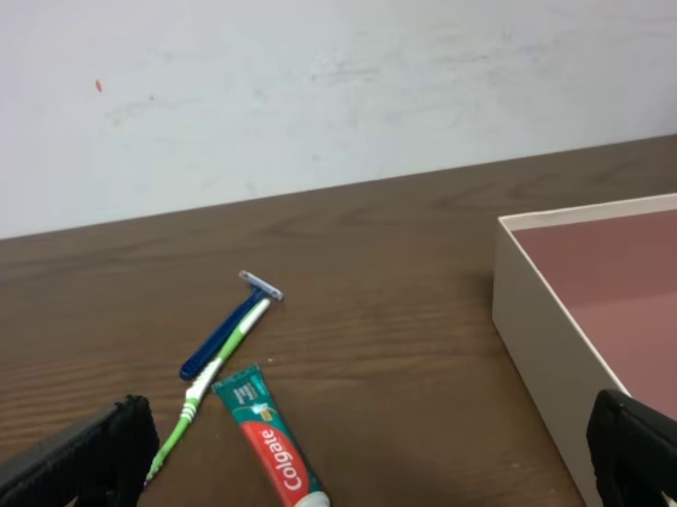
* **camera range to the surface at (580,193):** 519 millimeters
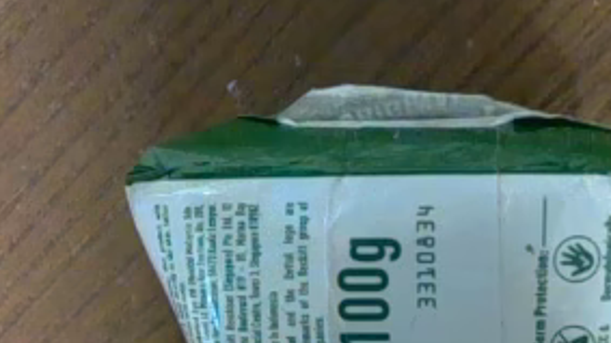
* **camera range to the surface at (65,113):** 118 millimeters
